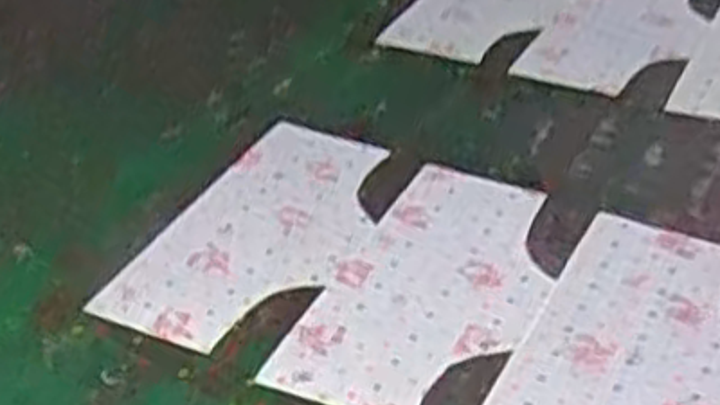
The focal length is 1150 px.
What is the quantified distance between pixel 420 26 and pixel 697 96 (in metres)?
0.299

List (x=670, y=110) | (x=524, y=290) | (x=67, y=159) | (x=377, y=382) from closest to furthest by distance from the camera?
(x=377, y=382) < (x=524, y=290) < (x=67, y=159) < (x=670, y=110)

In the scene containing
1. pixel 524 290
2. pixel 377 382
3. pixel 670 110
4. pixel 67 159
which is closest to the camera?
pixel 377 382

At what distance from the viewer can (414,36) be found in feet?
4.168

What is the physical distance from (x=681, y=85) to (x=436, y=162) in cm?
31.1

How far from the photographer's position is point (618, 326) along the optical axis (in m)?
0.855

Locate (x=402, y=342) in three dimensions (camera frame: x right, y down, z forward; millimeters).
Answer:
(30, 102, 838)

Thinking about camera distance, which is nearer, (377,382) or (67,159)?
(377,382)

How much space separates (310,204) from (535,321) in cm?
23.4

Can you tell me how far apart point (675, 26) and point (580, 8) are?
108 millimetres

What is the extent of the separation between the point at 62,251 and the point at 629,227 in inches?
18.19

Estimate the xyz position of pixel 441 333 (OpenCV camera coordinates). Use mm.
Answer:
(59, 96, 846)

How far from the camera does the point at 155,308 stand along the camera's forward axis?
0.868 m

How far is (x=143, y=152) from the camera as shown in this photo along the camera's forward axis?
3.459ft

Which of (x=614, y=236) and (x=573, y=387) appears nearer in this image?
(x=573, y=387)

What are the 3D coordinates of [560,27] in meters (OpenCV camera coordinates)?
(0.216, -0.189, 1.283)

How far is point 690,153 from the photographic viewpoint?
1070 mm

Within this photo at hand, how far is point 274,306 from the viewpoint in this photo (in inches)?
34.22

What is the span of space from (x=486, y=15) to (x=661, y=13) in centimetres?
18.8

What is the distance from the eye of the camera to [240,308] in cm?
86.4

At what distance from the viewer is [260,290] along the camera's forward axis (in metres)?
0.886

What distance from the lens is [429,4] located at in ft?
4.271

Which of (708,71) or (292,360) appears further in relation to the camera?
(708,71)
